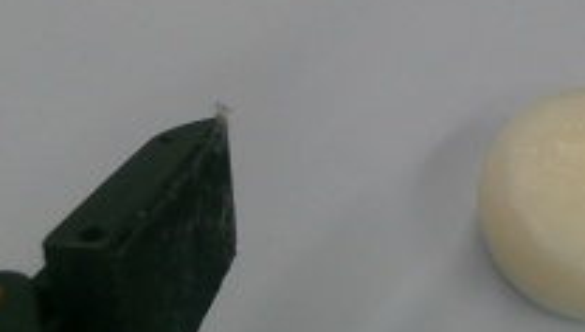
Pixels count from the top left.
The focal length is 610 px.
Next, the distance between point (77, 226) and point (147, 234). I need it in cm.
0.8 centimeters
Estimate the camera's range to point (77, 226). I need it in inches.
2.9 inches
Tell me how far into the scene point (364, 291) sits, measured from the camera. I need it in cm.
18.7 centimeters
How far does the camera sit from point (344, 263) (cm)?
19.2 centimeters
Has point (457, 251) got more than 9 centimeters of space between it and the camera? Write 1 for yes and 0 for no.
1
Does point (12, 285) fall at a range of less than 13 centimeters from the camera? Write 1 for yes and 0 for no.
1
